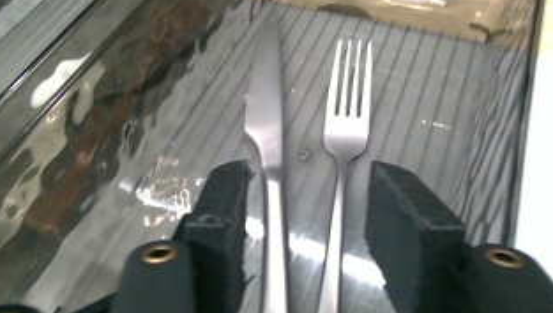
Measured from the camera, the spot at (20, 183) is 15.8cm away.
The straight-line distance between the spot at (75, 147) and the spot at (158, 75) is 6.5cm.
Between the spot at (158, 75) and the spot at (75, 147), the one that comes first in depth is the spot at (75, 147).
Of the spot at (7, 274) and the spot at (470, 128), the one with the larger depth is the spot at (470, 128).
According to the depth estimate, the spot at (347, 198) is 19.3cm from the camera.
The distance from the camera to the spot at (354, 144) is 20.5cm.
